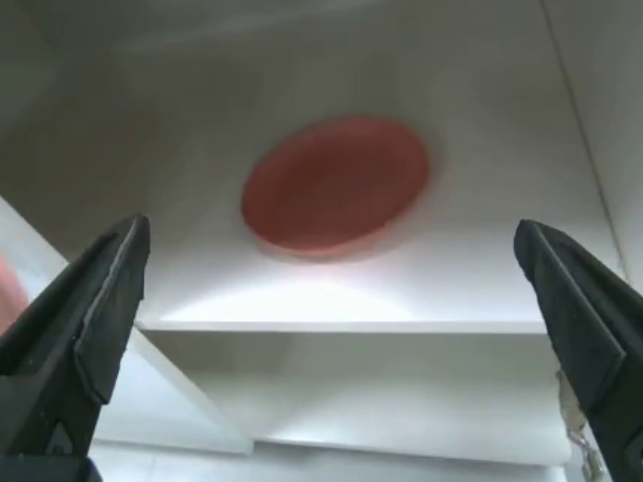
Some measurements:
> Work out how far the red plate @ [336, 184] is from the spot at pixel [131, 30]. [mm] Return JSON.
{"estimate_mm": 506}
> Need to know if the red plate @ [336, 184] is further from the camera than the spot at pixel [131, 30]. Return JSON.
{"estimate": false}
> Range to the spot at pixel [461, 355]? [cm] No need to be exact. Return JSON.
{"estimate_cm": 62}
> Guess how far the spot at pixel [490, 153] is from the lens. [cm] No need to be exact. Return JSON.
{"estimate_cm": 43}
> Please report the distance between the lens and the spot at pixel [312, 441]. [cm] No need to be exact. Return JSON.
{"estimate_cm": 60}
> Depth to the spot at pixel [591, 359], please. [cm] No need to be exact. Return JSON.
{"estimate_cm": 9}
